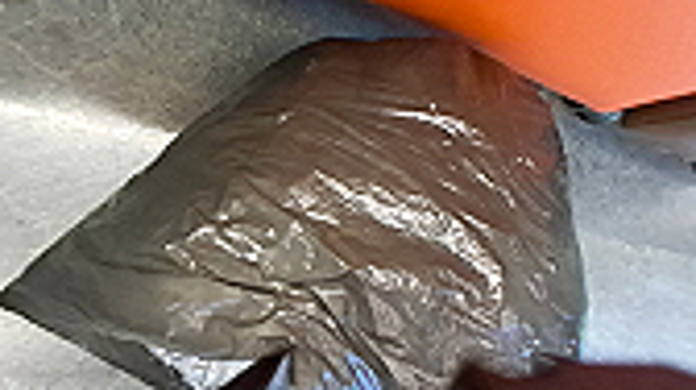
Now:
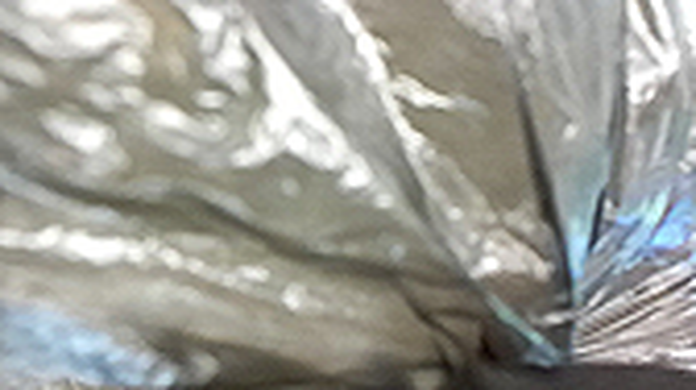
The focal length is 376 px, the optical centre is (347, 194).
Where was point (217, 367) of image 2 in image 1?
out of view
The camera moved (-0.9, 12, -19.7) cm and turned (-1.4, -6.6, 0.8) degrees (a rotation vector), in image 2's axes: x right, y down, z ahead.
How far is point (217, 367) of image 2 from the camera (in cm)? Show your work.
Same point in image 1: out of view, so can't triangulate
Depth ~ 10.6 cm
